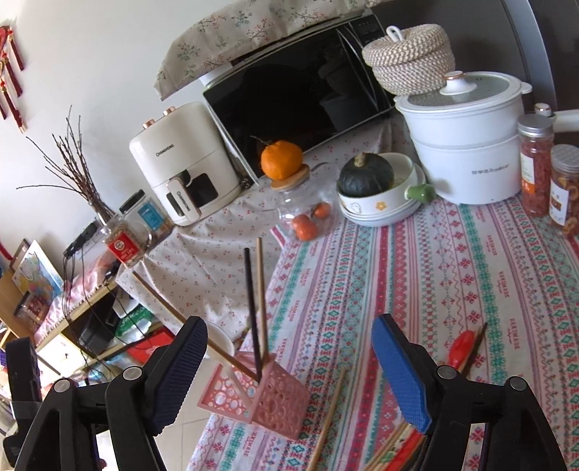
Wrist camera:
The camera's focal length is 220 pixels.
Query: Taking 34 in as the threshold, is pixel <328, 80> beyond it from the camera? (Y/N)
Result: N
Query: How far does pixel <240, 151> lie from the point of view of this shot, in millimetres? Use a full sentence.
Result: From the viewpoint of this photo, pixel <240, 151> is 571 mm away.
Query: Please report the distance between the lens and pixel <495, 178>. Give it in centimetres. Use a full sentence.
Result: The distance from the camera to pixel <495, 178> is 31 cm.
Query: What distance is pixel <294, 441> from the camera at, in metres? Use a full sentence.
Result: Relative to the camera, pixel <294, 441> sits at a depth of 0.25 m.
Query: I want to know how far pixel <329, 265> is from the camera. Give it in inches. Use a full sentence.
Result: From where the picture was taken, pixel <329, 265> is about 18 in away.
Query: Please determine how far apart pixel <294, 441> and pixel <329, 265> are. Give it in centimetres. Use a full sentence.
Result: From pixel <294, 441> to pixel <329, 265> it is 29 cm.
